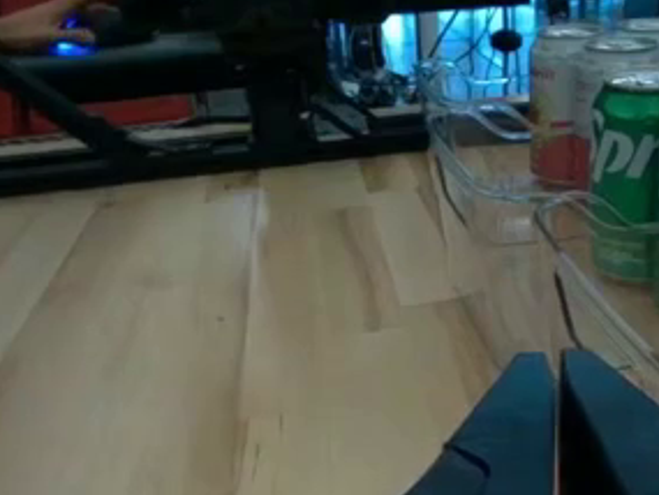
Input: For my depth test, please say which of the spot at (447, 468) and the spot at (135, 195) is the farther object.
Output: spot at (135, 195)
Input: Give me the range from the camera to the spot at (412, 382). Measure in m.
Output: 0.392
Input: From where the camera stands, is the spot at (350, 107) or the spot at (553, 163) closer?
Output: spot at (553, 163)
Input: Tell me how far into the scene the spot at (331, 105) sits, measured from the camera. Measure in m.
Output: 0.782
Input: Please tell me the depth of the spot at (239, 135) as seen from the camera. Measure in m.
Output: 0.786
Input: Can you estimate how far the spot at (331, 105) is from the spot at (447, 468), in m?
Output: 0.731
